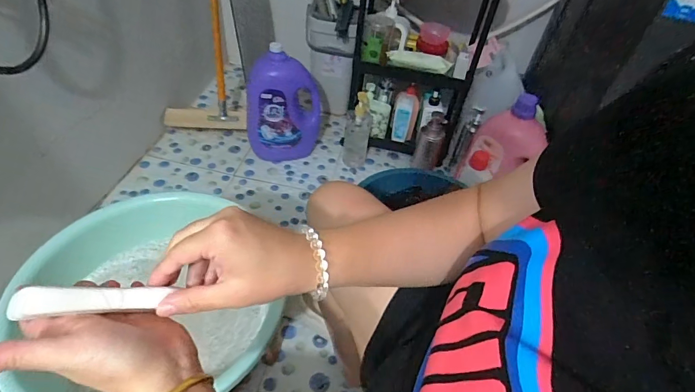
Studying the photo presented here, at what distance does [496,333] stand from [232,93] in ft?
4.901

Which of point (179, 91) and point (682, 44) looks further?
point (179, 91)

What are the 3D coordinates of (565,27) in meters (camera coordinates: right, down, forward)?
(0.617, -0.477, 1.117)

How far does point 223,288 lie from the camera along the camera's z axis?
278 millimetres

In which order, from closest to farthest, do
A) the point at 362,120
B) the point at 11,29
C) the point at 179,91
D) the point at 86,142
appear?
the point at 11,29
the point at 86,142
the point at 362,120
the point at 179,91

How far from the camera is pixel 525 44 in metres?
1.419

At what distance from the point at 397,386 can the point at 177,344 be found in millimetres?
203

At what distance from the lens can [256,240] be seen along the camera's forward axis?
278mm

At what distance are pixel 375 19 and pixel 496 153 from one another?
49.4 cm

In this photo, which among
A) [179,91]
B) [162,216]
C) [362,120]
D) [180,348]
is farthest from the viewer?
[179,91]

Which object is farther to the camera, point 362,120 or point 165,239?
point 362,120

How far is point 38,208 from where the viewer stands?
0.902 meters

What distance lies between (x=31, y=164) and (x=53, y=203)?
11.2 cm

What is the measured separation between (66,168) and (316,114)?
658 millimetres

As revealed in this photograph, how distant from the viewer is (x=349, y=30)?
4.041 feet

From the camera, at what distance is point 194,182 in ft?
3.910

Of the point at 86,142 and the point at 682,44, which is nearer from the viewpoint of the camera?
the point at 682,44

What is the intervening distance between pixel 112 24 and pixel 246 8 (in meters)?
0.435

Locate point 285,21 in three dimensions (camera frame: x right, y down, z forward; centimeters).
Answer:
(-22.6, -63.6, 144.3)

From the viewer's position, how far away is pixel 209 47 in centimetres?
138.8

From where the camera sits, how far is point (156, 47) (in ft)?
4.091

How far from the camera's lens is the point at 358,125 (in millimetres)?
1205

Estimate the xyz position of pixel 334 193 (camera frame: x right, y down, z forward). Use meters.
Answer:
(-0.019, -0.003, 0.573)
